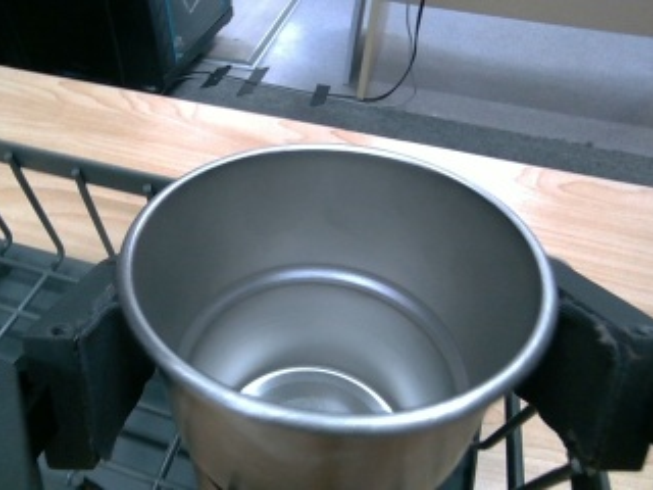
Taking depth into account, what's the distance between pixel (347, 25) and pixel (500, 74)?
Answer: approx. 0.70 metres
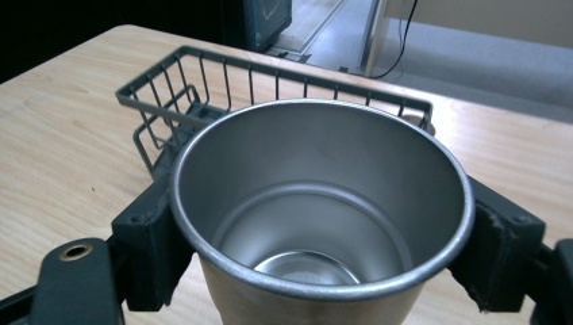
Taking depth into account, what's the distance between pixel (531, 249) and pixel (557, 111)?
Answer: approx. 2.01 metres
